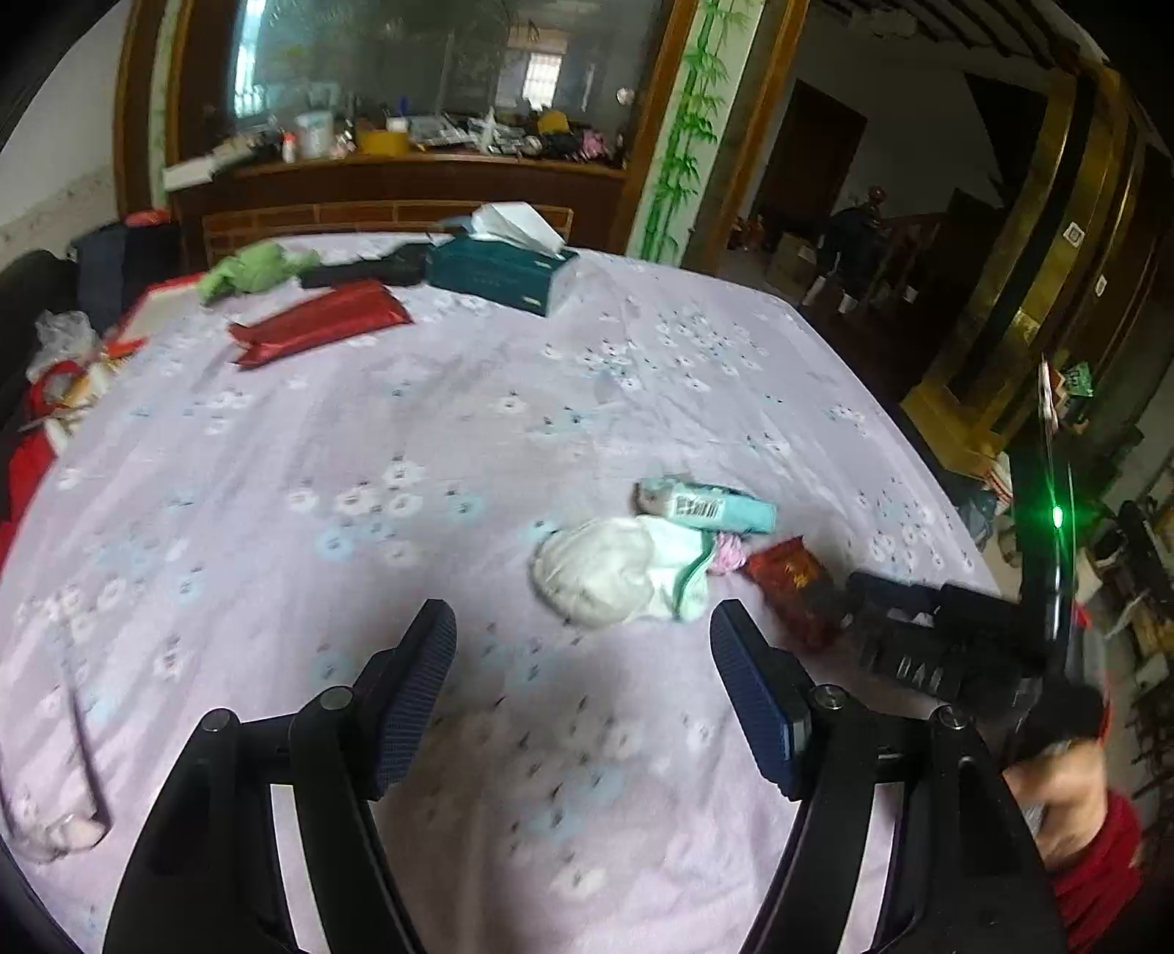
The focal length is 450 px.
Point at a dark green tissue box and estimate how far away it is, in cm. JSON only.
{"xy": [503, 273], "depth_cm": 42.0}
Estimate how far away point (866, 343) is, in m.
2.432
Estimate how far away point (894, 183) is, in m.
3.076
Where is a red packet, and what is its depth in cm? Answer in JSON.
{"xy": [365, 306], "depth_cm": 36.9}
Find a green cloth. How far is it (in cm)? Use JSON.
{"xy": [258, 266], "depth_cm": 36.6}
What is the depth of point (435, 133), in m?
0.741
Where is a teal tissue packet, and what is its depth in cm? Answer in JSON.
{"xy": [682, 501], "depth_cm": 24.5}
